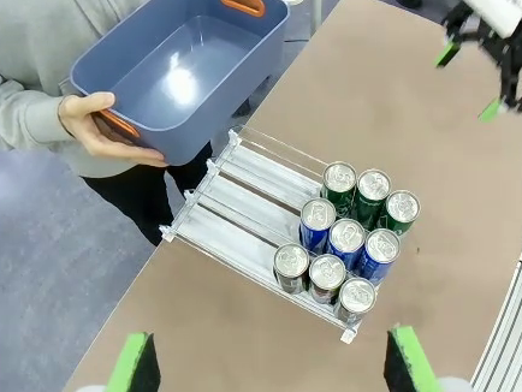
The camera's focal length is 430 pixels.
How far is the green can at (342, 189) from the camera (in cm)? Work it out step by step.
Real size ≈ 4.7 cm
Edges: (323, 187), (354, 191)
Size in pixels = √((354 − 323)² + (191 − 187)²) = 31 px
Distance = focal length × real size / size in pixels = 430 × 4.7 / 31 = 65.2 cm
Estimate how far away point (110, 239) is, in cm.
174.5
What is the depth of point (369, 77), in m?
0.893
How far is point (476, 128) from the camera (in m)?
0.832
